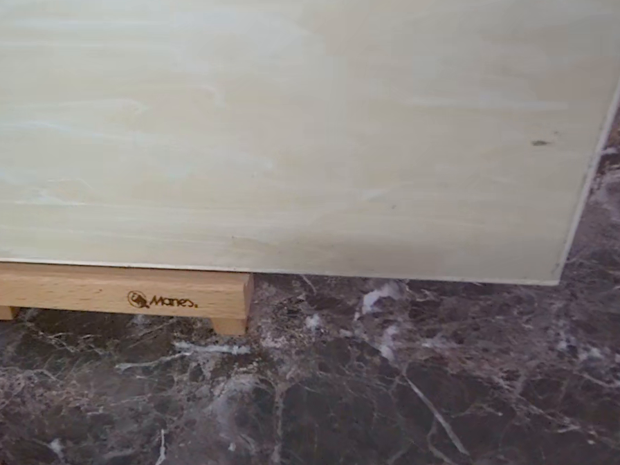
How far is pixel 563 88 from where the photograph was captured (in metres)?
0.190

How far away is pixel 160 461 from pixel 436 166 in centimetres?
19.7

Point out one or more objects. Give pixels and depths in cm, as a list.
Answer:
- easel ledge (81, 292): 22.6 cm

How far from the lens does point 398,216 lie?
0.713ft

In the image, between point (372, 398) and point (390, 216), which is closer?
point (390, 216)

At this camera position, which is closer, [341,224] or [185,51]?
[185,51]

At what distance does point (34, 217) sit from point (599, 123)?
0.829 ft

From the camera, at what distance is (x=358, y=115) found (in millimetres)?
197

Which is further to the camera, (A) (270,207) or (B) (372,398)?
(B) (372,398)

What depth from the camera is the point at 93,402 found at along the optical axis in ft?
0.833

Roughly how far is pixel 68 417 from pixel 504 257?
0.808 ft

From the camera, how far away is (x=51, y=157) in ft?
0.690

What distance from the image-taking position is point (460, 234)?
0.722 feet

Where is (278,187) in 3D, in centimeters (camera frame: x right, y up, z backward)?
(-1.6, 1.9, -21.3)

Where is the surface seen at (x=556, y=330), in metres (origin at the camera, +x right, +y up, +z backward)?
(0.130, -0.051, -0.275)

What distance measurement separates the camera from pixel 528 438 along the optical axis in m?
0.248

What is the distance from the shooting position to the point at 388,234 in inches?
8.76

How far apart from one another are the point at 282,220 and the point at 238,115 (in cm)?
5.0
